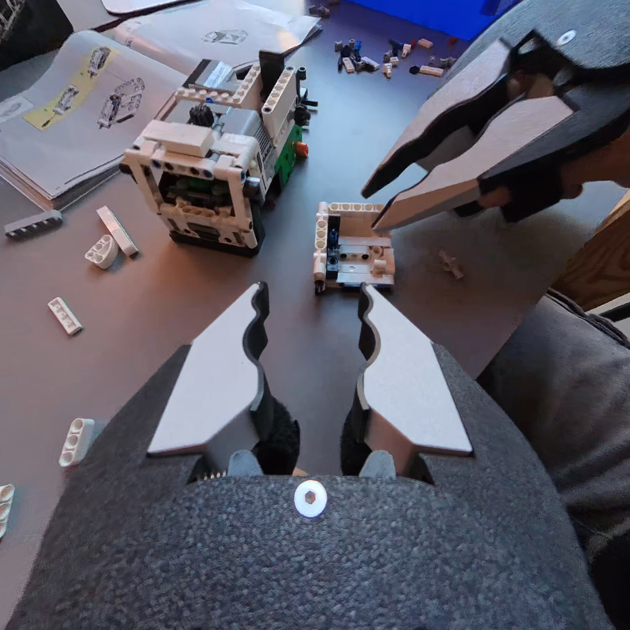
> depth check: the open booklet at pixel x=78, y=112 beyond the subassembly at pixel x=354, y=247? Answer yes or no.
yes
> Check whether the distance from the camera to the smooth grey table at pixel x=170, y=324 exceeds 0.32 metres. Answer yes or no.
no
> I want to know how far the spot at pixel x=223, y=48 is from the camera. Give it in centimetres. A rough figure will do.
30
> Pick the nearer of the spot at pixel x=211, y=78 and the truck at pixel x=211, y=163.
truck at pixel x=211, y=163
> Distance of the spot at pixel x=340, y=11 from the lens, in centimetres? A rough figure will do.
36
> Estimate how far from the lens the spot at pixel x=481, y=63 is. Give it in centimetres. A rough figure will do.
15
